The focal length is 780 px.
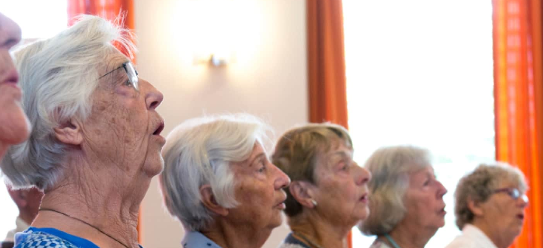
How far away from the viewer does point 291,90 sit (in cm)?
513

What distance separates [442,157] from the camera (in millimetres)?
5327

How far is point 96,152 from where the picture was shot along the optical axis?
1587mm

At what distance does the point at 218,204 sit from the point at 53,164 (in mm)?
717

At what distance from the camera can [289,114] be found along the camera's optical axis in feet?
16.8

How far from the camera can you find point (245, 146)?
2285 millimetres

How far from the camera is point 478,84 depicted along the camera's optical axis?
5.39 meters

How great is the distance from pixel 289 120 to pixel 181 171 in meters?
2.92

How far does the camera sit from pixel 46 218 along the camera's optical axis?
155cm

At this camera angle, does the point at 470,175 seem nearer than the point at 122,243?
No

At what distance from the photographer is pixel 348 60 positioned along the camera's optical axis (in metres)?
5.27

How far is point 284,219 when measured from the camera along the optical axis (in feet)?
15.6

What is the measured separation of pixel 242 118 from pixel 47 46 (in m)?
0.95

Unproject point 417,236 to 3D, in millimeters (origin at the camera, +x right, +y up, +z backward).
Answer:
(629, -484, -3399)

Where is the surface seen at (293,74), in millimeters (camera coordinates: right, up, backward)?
(144, 326, -5131)

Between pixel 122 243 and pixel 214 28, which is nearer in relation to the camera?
pixel 122 243

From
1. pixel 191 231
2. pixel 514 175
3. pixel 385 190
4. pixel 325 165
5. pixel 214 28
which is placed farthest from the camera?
pixel 214 28

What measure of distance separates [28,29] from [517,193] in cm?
310

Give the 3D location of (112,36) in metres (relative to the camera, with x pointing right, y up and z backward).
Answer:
(-0.35, 0.19, -1.69)

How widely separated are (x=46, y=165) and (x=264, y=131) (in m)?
0.99

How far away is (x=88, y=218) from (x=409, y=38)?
409 centimetres

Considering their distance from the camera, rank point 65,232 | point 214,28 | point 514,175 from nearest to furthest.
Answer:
point 65,232 < point 514,175 < point 214,28

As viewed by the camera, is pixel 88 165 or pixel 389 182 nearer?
pixel 88 165
